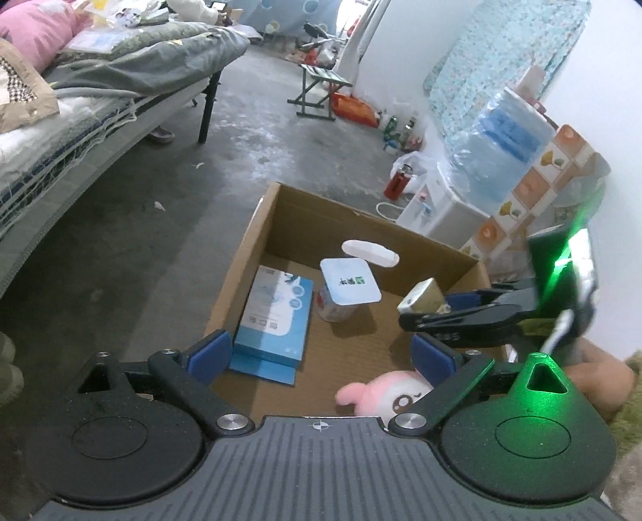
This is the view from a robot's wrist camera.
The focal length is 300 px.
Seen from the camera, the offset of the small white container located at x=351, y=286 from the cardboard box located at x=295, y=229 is 6.1 cm right, 6.4 cm down and 2.1 cm back.
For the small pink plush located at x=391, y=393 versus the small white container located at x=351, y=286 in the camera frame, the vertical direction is down.
